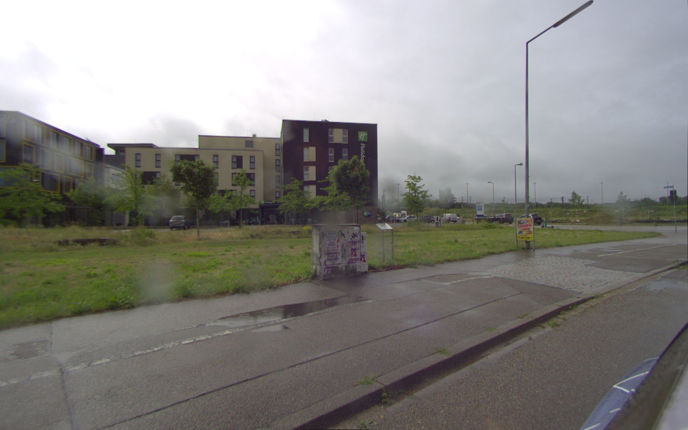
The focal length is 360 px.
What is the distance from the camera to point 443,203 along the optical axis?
5613cm

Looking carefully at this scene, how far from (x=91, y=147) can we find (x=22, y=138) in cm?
1994

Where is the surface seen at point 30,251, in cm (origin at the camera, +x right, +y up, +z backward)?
(-1301, -165, -1499)

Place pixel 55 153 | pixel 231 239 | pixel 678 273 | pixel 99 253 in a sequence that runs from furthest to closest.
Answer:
pixel 55 153 > pixel 231 239 > pixel 99 253 > pixel 678 273

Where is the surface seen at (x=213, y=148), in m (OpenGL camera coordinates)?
(-22.58, 10.63, -63.47)

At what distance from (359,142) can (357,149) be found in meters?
1.32

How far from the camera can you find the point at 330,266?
296 inches

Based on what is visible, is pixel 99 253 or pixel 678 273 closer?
pixel 678 273

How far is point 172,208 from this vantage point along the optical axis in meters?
53.5

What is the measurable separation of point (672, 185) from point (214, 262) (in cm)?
3755

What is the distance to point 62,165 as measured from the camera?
59.9m

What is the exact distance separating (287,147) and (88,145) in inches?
1657

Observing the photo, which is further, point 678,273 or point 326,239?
point 678,273

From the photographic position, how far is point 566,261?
35.3 feet

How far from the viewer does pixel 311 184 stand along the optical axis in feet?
187

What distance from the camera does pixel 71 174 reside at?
62.7 meters

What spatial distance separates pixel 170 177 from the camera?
65.3 feet

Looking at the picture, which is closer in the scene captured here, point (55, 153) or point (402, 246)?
point (402, 246)

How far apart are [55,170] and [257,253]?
207 ft

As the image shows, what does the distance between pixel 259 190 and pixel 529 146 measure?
55.0 meters

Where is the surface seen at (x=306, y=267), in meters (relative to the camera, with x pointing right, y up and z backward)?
(-0.73, -1.20, -7.85)

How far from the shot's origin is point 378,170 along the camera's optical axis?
59561 millimetres

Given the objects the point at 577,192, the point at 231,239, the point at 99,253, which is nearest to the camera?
the point at 99,253
